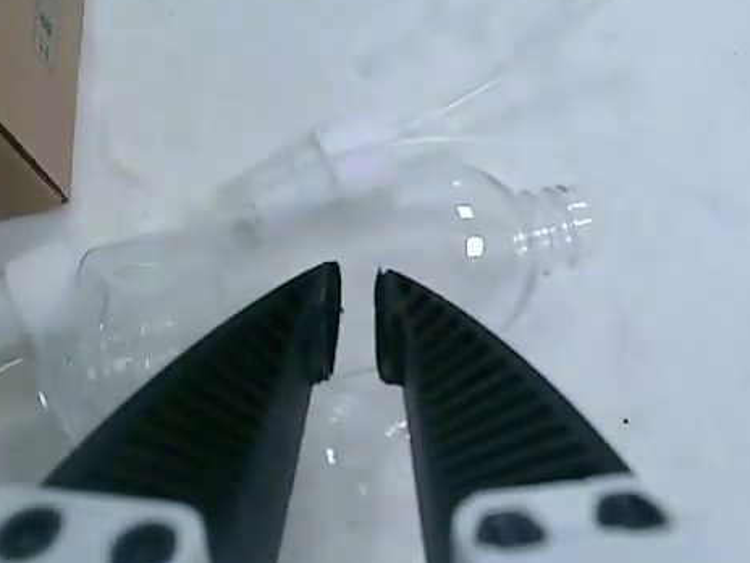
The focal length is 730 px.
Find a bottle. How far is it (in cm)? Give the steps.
Location: (430, 217)
Endpoints: (42, 362), (578, 196)
Size in the image = sqrt((578 - 42)^2 + (362 - 196)^2) = 561 px
Actual size: about 14.9 cm
Depth = focal length * actual size / size in the image = 730 * 14.9 / 561 = 19.4 cm
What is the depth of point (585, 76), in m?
0.227
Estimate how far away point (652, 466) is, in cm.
17.0
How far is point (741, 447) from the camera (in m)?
0.171
